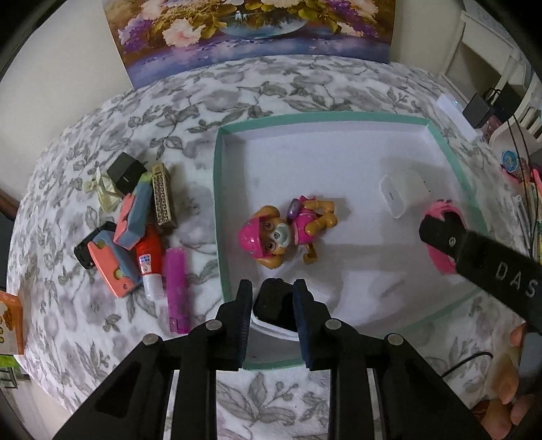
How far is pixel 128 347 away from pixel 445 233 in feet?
0.966

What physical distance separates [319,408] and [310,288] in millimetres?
119

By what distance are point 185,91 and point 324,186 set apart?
302mm

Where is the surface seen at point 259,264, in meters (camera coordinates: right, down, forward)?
(-0.009, 0.028, 0.181)

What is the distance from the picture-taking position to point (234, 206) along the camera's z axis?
0.200 m

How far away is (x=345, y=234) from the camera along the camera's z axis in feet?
0.607

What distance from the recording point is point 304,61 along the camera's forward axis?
29.9 cm

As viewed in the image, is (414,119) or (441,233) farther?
(414,119)

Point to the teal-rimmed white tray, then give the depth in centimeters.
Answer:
(219, 202), 17.9 centimeters

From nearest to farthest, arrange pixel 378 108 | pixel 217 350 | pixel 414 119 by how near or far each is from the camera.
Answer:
1. pixel 217 350
2. pixel 414 119
3. pixel 378 108

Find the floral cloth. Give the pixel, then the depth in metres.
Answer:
(271, 88), 0.265 metres

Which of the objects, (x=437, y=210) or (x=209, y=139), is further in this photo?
(x=209, y=139)

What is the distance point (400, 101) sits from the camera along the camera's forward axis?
0.254 metres

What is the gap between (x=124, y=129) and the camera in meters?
0.271

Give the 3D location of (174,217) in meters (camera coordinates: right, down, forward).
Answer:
(-0.099, -0.016, 0.199)

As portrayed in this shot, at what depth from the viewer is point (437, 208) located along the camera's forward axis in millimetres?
117

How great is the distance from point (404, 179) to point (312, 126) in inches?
4.75

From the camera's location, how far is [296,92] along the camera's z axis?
0.850 feet

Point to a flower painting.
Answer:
(250, 30)

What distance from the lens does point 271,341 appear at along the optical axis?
15.9cm
